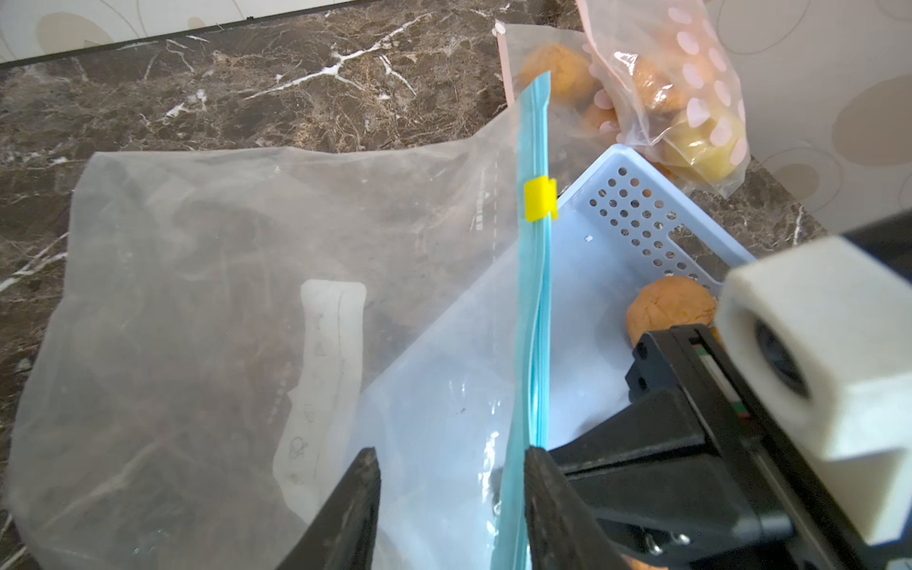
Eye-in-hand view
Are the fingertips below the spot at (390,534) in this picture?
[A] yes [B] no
B
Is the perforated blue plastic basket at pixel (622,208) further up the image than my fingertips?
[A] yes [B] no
A
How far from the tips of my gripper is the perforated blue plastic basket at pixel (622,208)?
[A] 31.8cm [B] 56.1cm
A
